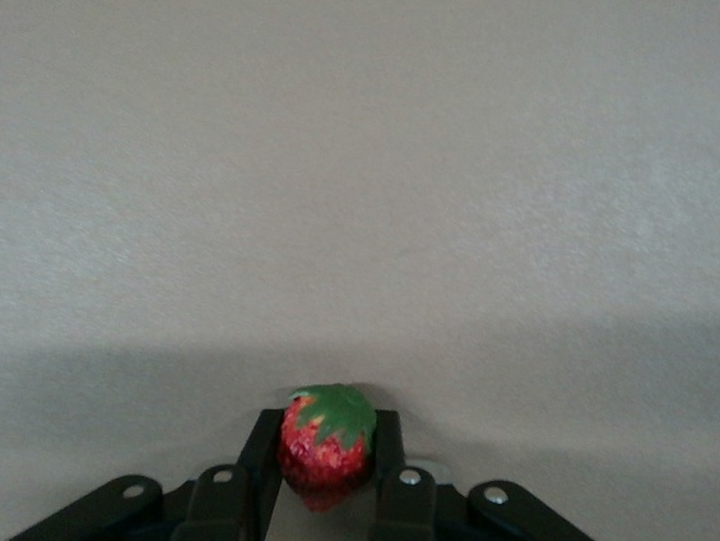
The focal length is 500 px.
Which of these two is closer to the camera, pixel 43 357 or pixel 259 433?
pixel 259 433

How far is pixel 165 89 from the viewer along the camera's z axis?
0.170 metres

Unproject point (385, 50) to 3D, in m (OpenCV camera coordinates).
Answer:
(0.009, -0.074, 0.165)

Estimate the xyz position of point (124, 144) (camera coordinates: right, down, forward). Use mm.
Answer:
(-82, -43, 170)

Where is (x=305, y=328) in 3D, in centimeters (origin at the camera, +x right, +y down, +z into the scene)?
(-1.8, 1.9, 16.1)

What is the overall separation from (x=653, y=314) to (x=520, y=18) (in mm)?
105

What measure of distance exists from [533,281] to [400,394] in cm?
5.5

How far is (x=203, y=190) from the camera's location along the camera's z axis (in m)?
0.167

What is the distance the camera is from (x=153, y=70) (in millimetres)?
171

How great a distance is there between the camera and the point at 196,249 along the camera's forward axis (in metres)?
0.166

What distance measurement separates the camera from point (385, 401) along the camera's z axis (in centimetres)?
15.8

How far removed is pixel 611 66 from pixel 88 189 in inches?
7.08

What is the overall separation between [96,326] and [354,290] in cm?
8.9

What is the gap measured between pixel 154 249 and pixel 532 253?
0.409 feet

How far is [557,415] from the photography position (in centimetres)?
15.3

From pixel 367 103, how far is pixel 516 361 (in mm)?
97

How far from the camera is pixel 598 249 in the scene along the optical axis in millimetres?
156

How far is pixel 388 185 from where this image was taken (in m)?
0.162

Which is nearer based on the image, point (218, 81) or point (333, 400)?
point (333, 400)

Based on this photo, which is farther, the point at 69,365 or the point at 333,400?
the point at 69,365

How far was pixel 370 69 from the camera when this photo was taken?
0.165 m
